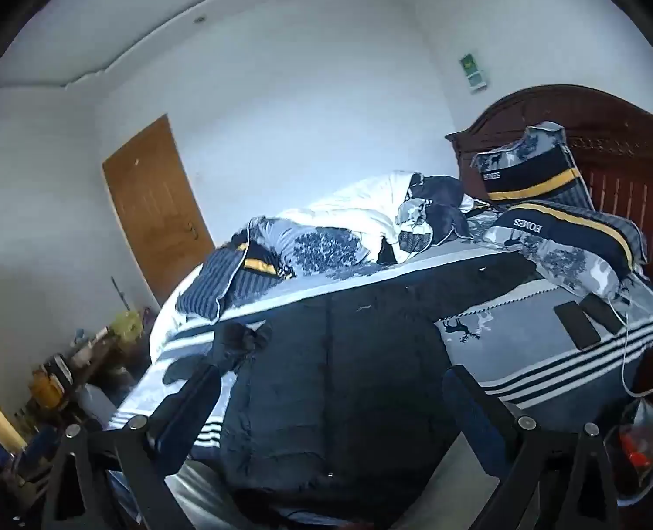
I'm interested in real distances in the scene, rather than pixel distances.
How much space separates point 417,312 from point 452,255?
238 millimetres

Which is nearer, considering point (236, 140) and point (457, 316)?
point (457, 316)

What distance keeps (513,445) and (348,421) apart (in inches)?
14.10

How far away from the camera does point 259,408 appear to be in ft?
1.405

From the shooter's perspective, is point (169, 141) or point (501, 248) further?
point (169, 141)

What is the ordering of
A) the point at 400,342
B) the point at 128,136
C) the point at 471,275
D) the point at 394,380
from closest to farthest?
the point at 394,380 → the point at 400,342 → the point at 471,275 → the point at 128,136

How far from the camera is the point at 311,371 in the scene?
491 mm

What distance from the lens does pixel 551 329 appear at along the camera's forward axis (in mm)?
379

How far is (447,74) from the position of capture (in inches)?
61.55

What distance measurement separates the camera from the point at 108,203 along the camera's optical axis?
1.963 metres

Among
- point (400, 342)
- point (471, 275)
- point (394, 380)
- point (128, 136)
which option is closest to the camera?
point (394, 380)

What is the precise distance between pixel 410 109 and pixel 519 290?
1.852m

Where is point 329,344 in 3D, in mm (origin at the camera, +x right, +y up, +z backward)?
(6, -168, -550)

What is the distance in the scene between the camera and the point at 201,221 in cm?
208.2

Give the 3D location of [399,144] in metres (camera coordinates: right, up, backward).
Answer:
(0.562, 0.954, -1.911)

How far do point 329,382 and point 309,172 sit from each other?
1799mm

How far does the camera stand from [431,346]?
459 millimetres

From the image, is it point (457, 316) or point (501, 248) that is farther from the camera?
point (501, 248)

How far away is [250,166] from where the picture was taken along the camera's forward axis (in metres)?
1.954

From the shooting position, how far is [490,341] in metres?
0.427

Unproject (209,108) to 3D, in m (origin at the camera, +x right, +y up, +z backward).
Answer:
(-0.939, 1.282, -1.750)

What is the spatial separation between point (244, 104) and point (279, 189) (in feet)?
2.543

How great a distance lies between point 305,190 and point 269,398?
1793mm
